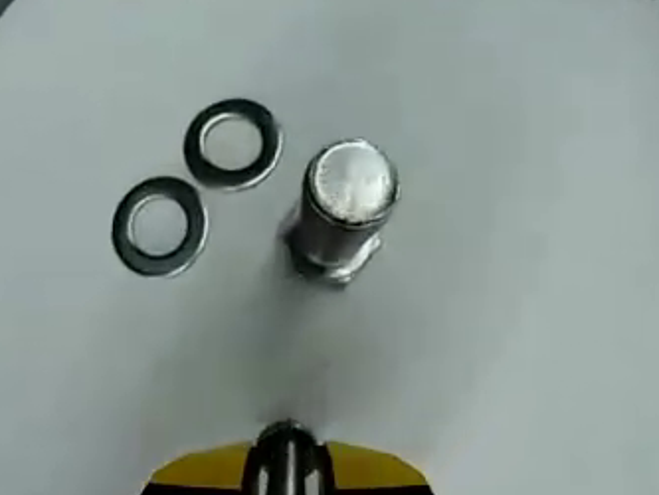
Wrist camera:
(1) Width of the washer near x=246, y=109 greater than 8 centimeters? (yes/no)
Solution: no
